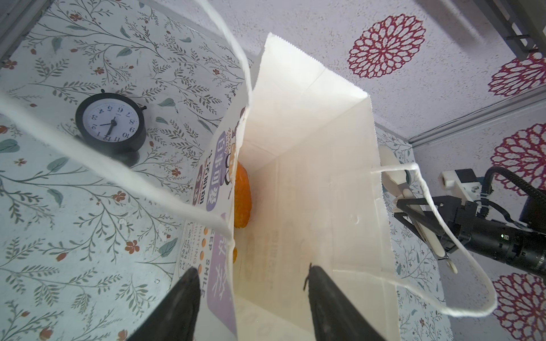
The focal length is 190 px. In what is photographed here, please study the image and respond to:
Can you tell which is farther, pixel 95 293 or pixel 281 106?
pixel 95 293

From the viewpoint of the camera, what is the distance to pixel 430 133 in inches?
29.90

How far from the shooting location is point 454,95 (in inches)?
23.90

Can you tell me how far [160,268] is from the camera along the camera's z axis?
11.68 inches

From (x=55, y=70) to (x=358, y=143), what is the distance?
0.461 metres

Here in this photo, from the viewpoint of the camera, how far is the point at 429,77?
56.2 cm

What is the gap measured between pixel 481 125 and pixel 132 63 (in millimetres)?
1040

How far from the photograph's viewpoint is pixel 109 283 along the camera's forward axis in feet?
0.872

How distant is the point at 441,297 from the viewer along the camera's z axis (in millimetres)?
590

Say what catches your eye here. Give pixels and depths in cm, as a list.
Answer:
- black alarm clock [111, 125]: 29.5 cm

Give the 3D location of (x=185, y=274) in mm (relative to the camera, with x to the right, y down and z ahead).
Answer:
(-33, 46, 88)

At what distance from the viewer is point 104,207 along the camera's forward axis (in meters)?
0.287

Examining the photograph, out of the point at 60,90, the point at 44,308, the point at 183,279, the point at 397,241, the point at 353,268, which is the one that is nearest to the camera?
the point at 183,279

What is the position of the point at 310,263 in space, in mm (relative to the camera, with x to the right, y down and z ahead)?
(55, 90, 195)

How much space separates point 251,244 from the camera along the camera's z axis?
11.90 inches

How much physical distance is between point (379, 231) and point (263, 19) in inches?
20.06

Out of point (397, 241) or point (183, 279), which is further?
point (397, 241)

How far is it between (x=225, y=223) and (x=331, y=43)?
56.4 centimetres
